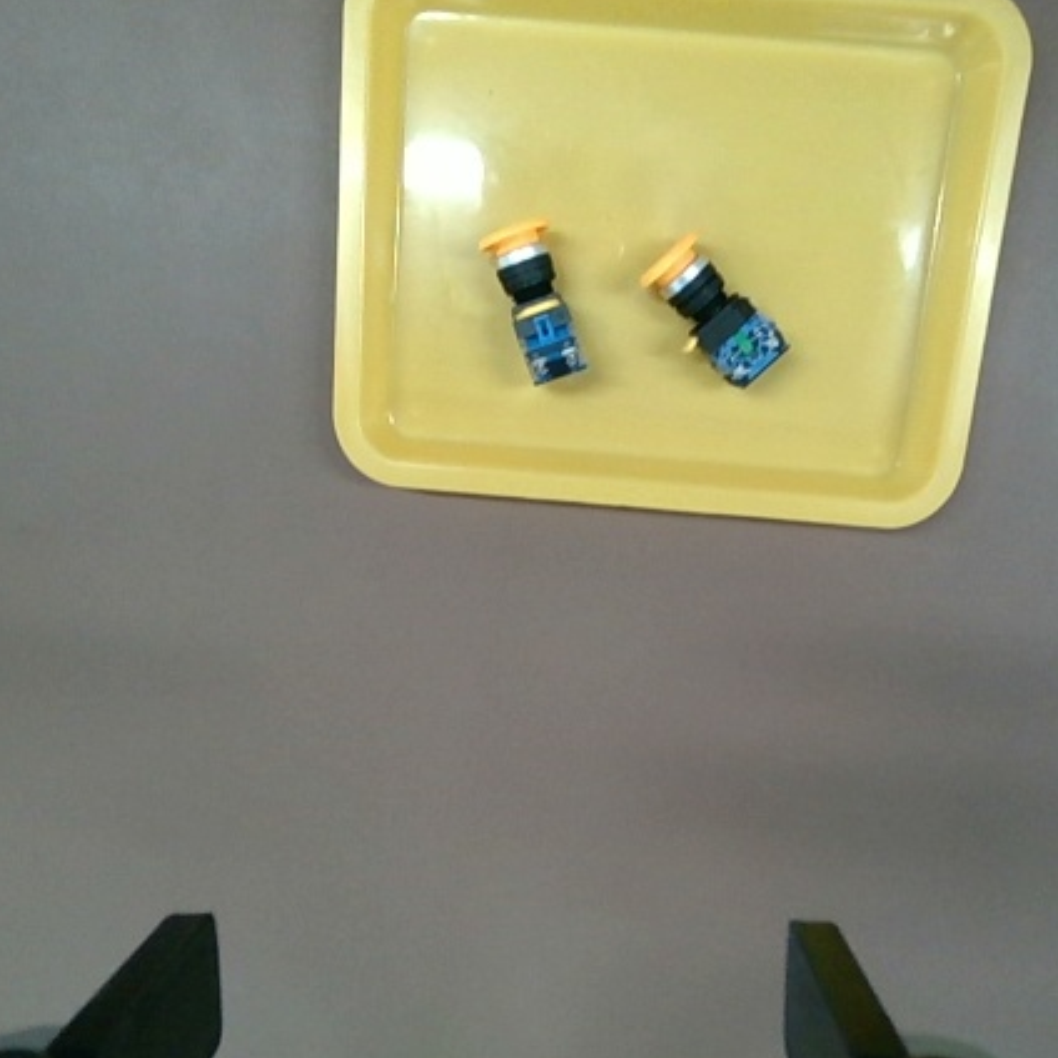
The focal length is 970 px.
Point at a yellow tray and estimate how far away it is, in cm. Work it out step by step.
Pixel: (827, 131)
Opposite edges: (341, 241), (997, 258)
Span in the image = √((997 - 341)² + (258 - 241)²) = 656 px
Physical span ≈ 33.7 cm
Depth = focal length · physical span / span in the image = 970 · 33.7 / 656 = 49.8 cm
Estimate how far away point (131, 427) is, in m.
0.543
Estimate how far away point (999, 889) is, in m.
0.593
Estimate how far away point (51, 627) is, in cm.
57.2
